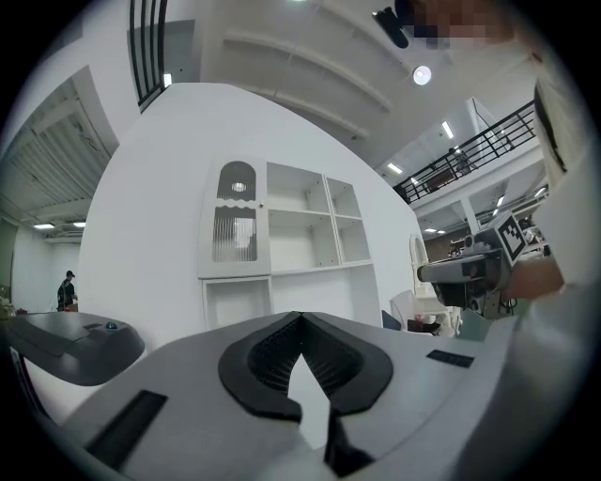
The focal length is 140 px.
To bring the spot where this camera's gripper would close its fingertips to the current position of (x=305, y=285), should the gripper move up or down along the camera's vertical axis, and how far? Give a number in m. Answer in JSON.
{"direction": "down", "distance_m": 0.248}

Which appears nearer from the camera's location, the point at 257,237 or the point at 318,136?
the point at 257,237

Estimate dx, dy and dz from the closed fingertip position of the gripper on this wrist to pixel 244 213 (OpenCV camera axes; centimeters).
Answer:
(-26.7, -18.0, 51.4)

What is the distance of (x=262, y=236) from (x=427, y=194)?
4.80m

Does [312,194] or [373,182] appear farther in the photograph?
[373,182]

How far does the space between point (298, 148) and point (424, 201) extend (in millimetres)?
4181

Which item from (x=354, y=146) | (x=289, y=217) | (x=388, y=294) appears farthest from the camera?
(x=354, y=146)

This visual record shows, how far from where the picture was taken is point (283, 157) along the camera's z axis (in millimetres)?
1147

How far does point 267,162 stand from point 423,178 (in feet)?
17.04

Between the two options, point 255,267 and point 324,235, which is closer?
point 255,267

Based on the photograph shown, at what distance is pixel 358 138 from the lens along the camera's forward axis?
14.486ft

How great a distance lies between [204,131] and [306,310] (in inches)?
65.23

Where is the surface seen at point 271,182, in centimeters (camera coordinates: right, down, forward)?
(-20.6, -41.8, 96.0)

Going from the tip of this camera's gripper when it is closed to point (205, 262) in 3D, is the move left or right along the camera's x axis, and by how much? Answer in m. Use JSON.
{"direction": "left", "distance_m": 0.388}

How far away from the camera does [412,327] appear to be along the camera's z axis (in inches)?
42.50

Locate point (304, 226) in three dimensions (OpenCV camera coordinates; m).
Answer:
(0.030, -0.102, 1.015)

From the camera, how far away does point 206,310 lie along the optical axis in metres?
0.46

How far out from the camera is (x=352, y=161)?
1.68m

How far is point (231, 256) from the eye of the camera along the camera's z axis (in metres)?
0.55

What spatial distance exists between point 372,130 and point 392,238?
4.89 metres

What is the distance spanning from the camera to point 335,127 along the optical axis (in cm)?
428.1

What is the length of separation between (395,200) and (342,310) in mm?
1921

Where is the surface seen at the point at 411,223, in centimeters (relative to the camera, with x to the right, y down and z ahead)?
(187.9, -30.1, 202.4)

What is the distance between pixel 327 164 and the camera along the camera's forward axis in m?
1.39

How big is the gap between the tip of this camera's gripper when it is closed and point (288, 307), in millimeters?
828

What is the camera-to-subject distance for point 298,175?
3.027 feet

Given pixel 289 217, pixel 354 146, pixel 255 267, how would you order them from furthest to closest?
pixel 354 146
pixel 289 217
pixel 255 267
